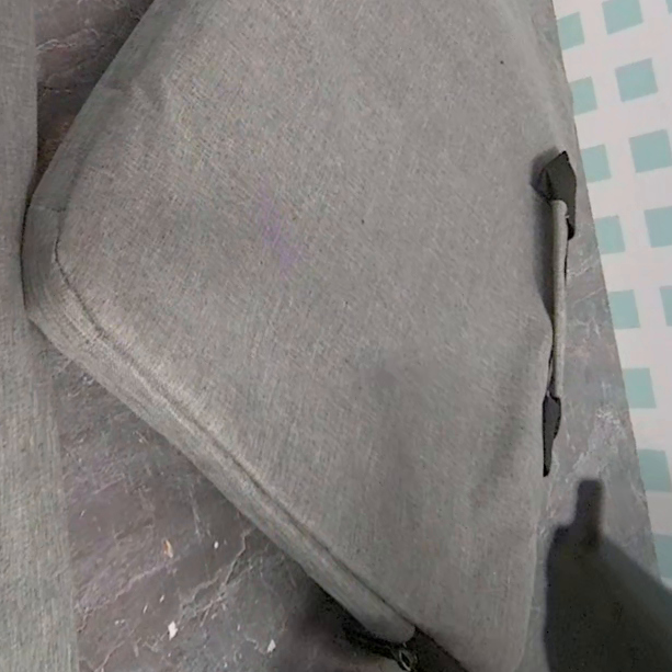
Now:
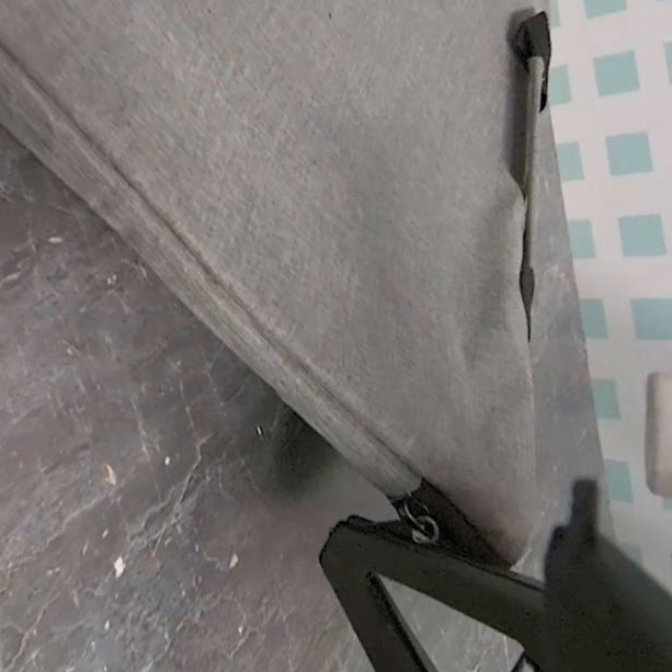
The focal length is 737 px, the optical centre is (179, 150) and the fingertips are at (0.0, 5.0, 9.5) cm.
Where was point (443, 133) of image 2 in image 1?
[470, 289]
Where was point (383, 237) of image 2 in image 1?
[404, 408]
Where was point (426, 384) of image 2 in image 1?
[427, 541]
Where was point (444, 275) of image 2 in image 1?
[461, 427]
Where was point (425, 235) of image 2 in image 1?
[447, 392]
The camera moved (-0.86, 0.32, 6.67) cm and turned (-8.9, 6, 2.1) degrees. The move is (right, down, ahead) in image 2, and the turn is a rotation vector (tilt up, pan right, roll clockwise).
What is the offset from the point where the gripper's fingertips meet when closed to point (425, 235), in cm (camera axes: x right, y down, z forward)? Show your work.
In image 1: (447, 392)
Lens distortion: small
Corrected for the turn = (447, 392) rotated by (8.9, -6, -2.1) degrees = (361, 257)
Disparity in x = 361 - 425 = -64 px
Pixels from centre = 361 - 179 = 182 px
Depth = (focal length * move right - pixels from centre * move ahead) / disparity = (737 * (-0.86) - 182 * 6.67) / (-64) = (-633.82 - 1213.94) / (-64) = -1847.76 / (-64) = 28.9 cm
Right of the camera ~ 9.6 cm
Down from the camera ~ 3.1 cm
From the fingertips = (right, down, depth) - fingertips = (9.6, 3.1, 28.9) - (0.0, 5.0, 9.5) = (9.6, -1.9, 19.4) cm
Would the fingertips close on that exact spot? no
